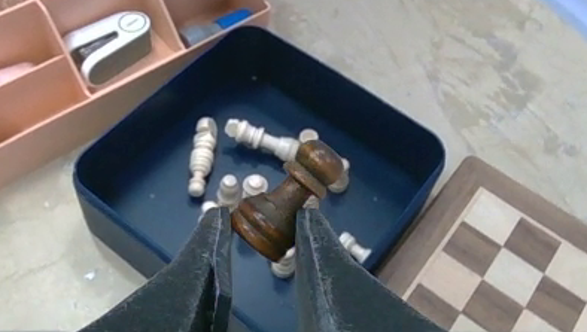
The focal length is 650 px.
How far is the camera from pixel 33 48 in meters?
0.45

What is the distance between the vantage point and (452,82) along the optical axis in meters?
0.55

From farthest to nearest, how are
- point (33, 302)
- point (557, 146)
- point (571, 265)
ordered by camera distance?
point (557, 146), point (571, 265), point (33, 302)

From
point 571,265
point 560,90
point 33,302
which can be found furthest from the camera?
point 560,90

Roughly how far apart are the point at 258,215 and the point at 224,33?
374 mm

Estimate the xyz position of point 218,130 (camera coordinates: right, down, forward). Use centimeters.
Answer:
(-5.8, -2.7, 49.1)

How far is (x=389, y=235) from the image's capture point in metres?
0.39

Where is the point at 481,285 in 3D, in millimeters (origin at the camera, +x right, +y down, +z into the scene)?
(119, 76, 417)

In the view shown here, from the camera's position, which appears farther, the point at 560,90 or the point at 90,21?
the point at 560,90

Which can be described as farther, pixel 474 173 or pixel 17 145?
pixel 474 173

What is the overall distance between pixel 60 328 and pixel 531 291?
11.72 inches

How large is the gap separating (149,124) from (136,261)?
3.90 inches

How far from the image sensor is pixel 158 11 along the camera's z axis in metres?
0.48

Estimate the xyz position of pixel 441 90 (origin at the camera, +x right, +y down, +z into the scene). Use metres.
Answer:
(0.122, -0.063, 0.542)

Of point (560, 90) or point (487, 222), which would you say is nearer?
point (487, 222)

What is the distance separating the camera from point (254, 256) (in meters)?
0.44

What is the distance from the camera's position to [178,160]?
0.47m

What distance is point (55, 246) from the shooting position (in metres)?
0.43

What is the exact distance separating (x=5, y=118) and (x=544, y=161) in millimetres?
402

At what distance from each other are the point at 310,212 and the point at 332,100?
348 millimetres

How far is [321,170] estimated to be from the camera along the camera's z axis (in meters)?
0.14

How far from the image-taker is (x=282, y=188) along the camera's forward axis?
14.2 cm

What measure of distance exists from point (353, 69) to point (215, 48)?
0.13 metres
